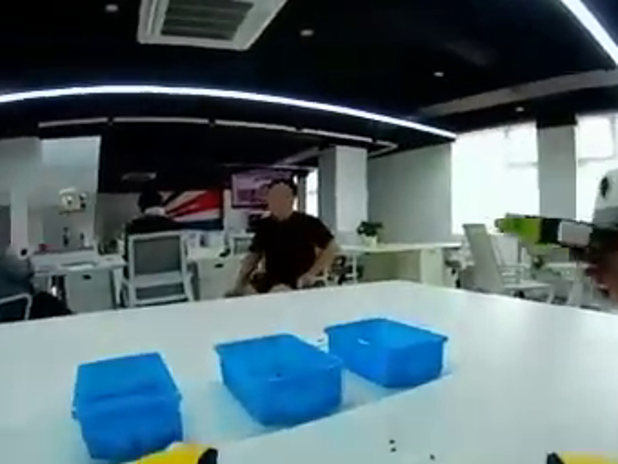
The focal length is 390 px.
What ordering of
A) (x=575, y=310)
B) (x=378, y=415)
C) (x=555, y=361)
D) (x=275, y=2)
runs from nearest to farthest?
(x=378, y=415), (x=555, y=361), (x=575, y=310), (x=275, y=2)

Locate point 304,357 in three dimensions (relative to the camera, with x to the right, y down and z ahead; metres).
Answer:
(-0.009, 0.172, 0.511)

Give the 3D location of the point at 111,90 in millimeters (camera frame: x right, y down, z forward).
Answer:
(-2018, -1459, 3321)

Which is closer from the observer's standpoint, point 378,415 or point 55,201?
point 378,415

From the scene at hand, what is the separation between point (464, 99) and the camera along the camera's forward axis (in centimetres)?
413.7

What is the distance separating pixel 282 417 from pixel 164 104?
4711 millimetres

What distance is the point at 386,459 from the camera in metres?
0.303

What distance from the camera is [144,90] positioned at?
347.7 cm

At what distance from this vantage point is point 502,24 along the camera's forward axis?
8.064 feet

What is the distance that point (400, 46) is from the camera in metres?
3.051

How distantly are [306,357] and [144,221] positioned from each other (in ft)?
7.996

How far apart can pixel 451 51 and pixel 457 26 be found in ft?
1.519

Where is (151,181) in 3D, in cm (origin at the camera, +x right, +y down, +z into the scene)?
(-219.7, -74.5, 500.9)

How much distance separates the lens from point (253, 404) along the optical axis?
40.3cm

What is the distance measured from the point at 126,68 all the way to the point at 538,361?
3763mm

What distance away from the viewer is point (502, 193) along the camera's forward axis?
4.636 meters

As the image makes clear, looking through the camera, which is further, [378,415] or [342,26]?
[342,26]

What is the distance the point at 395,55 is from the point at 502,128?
7.674 ft

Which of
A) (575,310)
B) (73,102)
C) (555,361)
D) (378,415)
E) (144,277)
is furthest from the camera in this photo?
(73,102)

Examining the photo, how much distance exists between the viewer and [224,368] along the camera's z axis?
489 millimetres

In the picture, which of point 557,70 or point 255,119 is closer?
point 557,70

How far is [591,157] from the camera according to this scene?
12.530 ft

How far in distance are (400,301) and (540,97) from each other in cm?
399.8
